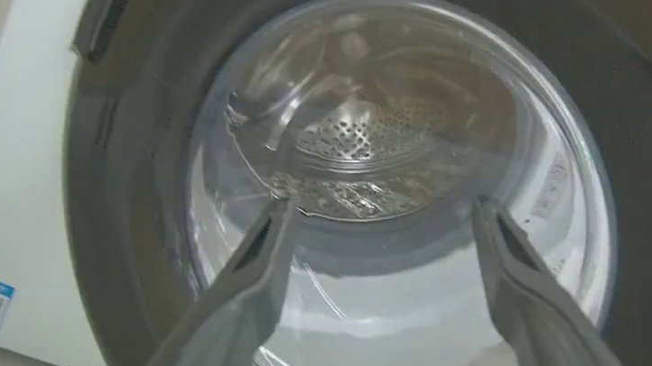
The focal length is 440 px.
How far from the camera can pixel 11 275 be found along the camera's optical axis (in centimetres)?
49.7

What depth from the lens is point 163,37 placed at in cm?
33.6

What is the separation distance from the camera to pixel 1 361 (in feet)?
1.889

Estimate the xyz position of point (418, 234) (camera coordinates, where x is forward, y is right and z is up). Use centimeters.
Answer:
(47.0, 9.8, -5.7)

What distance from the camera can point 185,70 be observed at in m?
0.354

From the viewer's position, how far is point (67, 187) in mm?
389

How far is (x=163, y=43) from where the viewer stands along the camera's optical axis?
33.9 cm

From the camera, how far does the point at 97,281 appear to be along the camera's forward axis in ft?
1.263

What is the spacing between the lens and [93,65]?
0.342 metres

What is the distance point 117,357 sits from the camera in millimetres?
382
